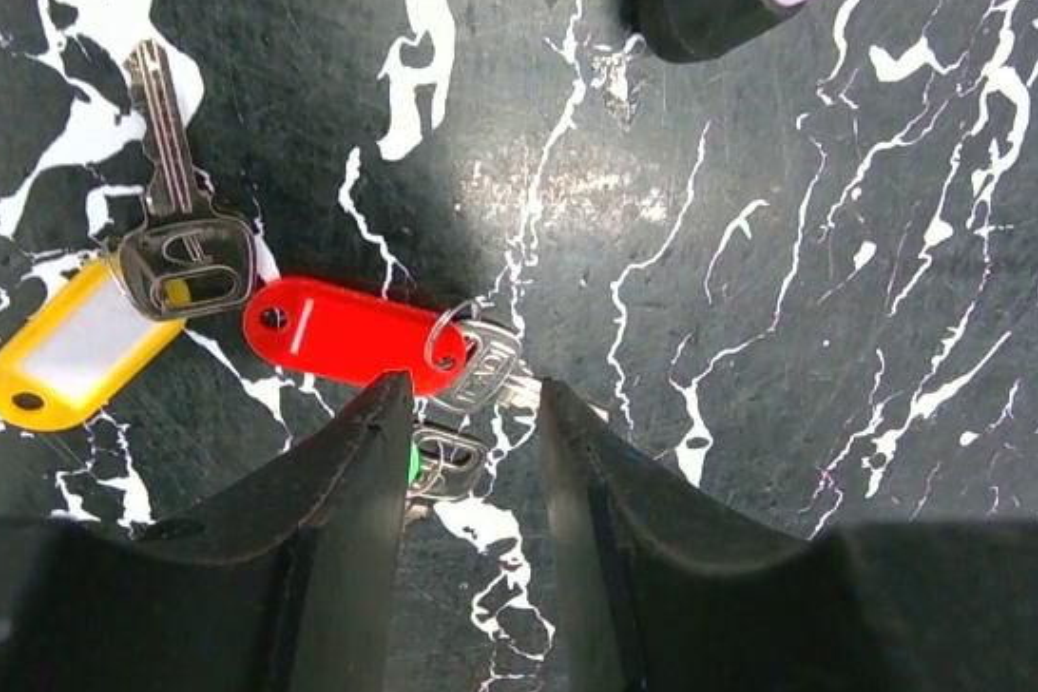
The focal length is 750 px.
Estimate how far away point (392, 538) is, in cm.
12.3
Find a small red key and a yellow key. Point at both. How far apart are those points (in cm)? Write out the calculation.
Small red key: pixel (326, 329), depth ~ 16.0 cm
Yellow key: pixel (88, 343), depth ~ 14.9 cm
Offset in the image plane ~ 4.6 cm
Depth offset = 16.0 - 14.9 = 1.1 cm
Total distance = sqrt(offset in the image plane**2 + depth offset**2) = sqrt(4.6**2 + 1.1**2) = 4.7 cm
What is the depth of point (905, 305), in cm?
20.0
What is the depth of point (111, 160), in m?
0.14
